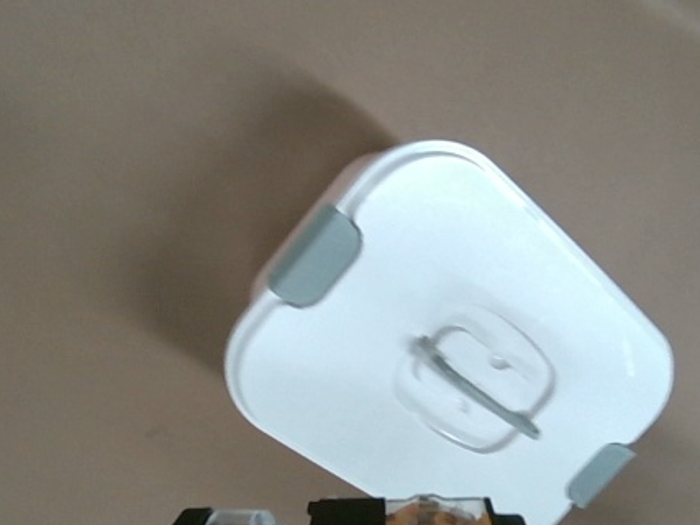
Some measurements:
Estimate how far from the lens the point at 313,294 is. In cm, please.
The camera is 40.3 centimetres from the point at 313,294.
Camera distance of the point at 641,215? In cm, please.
61.5 centimetres, roughly.
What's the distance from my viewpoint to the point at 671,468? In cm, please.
About 73.1 centimetres.
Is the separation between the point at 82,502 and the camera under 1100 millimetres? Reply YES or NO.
YES.
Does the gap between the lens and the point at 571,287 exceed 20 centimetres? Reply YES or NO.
YES.
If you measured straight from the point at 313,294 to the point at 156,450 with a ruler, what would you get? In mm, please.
Approximately 285 millimetres.
